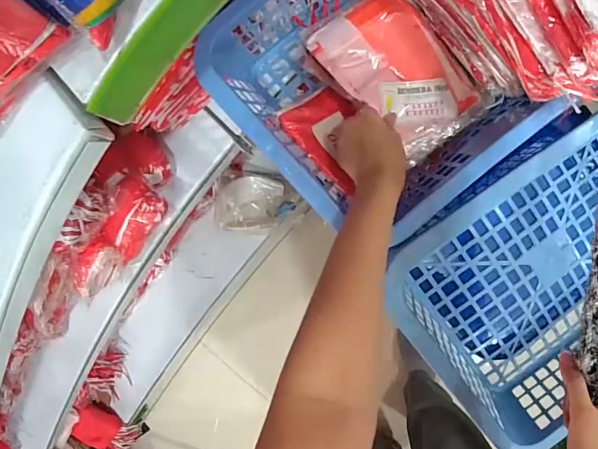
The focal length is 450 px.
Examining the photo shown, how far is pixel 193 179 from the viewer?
2.042 ft

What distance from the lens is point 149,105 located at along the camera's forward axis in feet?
1.635

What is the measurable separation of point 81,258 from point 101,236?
43mm

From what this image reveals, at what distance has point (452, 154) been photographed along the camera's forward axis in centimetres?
53.4

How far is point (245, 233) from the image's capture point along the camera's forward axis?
931 mm

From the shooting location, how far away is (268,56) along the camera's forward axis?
58.5 cm

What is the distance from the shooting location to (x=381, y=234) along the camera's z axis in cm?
38.7

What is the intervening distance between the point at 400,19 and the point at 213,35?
0.234 m

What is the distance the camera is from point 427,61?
52.7 centimetres

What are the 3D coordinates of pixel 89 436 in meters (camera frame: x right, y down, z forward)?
(-0.629, 0.528, 1.052)

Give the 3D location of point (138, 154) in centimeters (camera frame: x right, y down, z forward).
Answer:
(-22.7, -10.3, 59.2)

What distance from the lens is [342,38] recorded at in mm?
513

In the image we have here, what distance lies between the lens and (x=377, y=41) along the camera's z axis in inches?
20.65

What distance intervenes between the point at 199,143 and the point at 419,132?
29.9 centimetres

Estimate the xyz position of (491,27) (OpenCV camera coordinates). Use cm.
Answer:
(19.0, -22.5, 42.3)
